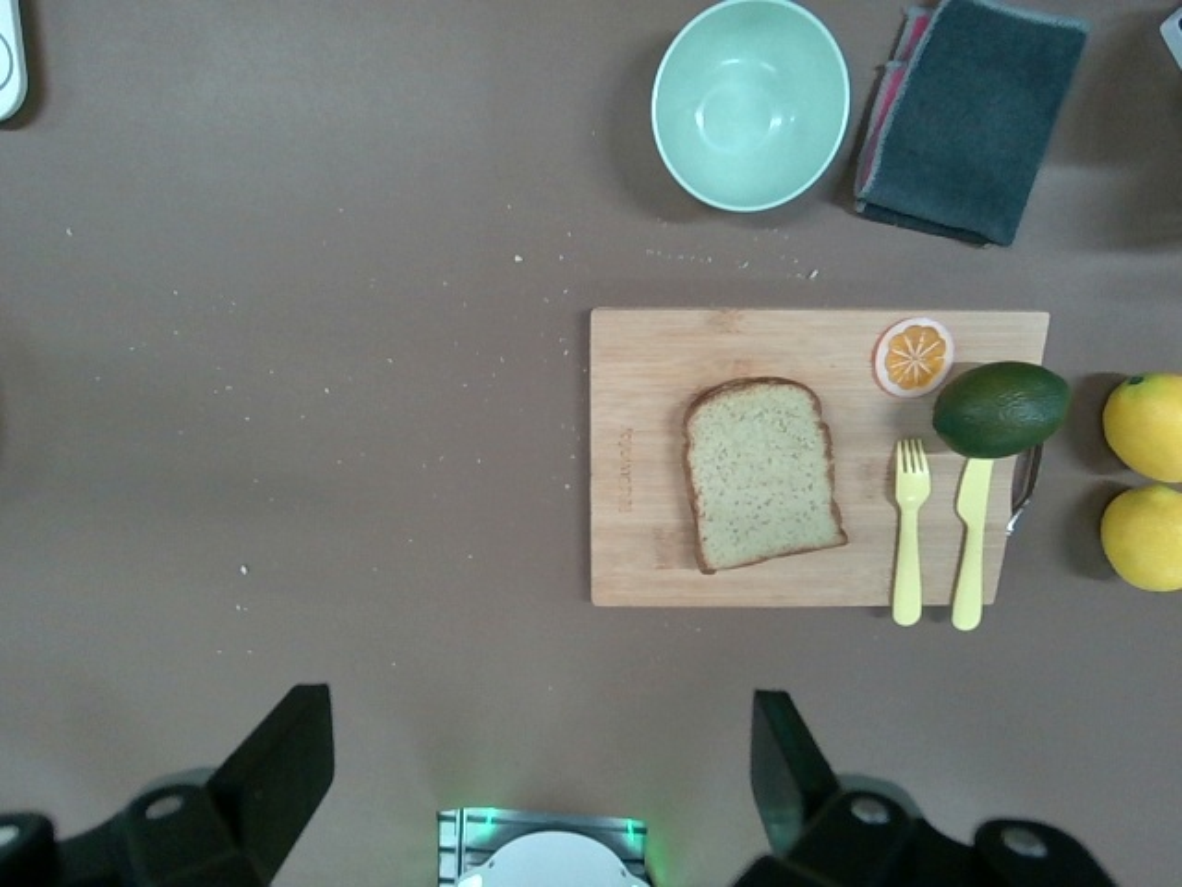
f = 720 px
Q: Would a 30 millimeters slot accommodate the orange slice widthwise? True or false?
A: false
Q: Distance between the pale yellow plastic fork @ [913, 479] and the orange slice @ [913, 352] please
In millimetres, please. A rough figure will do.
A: 96
